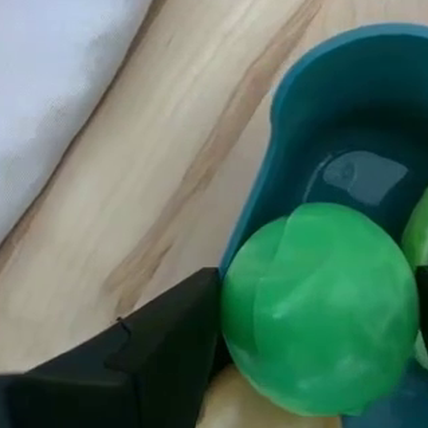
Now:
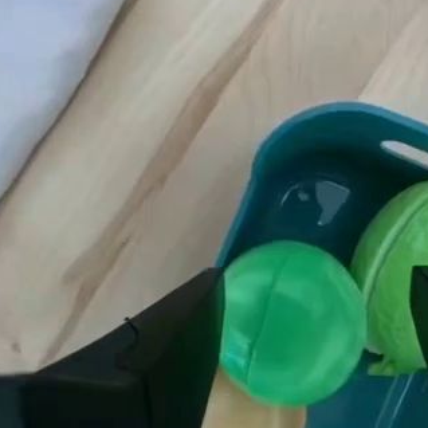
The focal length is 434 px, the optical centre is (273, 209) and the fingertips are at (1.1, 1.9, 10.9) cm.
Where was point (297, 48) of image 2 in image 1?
[361, 17]
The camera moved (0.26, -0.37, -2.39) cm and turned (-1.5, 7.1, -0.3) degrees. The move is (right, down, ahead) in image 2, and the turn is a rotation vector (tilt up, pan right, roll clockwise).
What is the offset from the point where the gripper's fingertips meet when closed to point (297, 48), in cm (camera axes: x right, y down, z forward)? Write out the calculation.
Match in image 1: (361, 17)
Lens distortion: small
Corrected for the turn = (361, 17) rotated by (1.5, -7.1, 0.3) degrees = (308, 7)
Parallax in y = 7 - 48 = -41 px
Pixels from centre = 7 - 209 = -202 px
Depth = (focal length * move down - pixels from centre * move ahead) / parallax = (434 * (-0.37) - (-202) * (-2.39)) / (-41) = (-160.58 - 482.78) / (-41) = -643.36 / (-41) = 15.7 cm
Right of the camera = (x - centre x) * depth / focal length = (297 - 273) * 15.7 / 434 = 0.9 cm
Down from the camera = (y - centre y) * depth / focal length = (48 - 209) * 15.7 / 434 = -5.8 cm
From the fingertips = (right, down, depth) - fingertips = (0.9, -5.8, 15.7) - (1.1, 1.9, 10.9) = (-0.2, -7.7, 4.8) cm
Would the fingertips close on that exact spot? no
